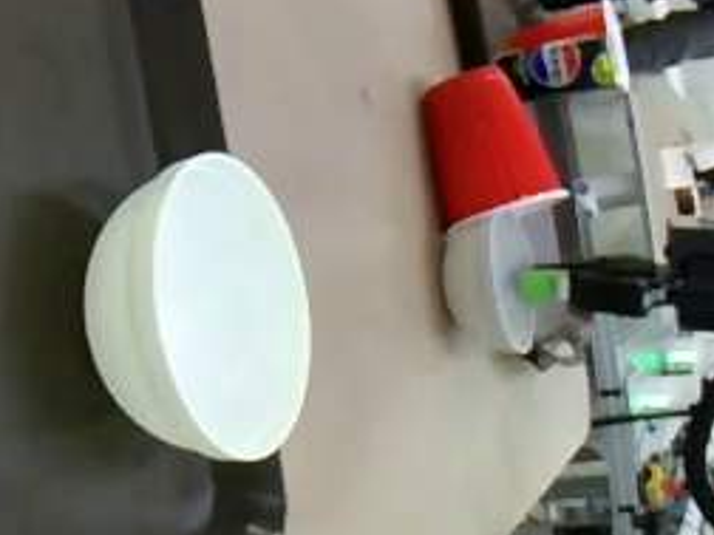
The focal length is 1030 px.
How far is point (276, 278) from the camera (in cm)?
40.2
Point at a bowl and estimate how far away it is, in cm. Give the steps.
Position in the image: (194, 290)
Edges: (198, 157), (198, 451)
Size in pixels = 451 - 157 = 294 px
Real size ~ 10.2 cm
Distance = focal length * real size / size in pixels = 1030 * 10.2 / 294 = 35.7 cm
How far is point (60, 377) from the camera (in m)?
0.363
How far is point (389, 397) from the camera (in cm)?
64.0
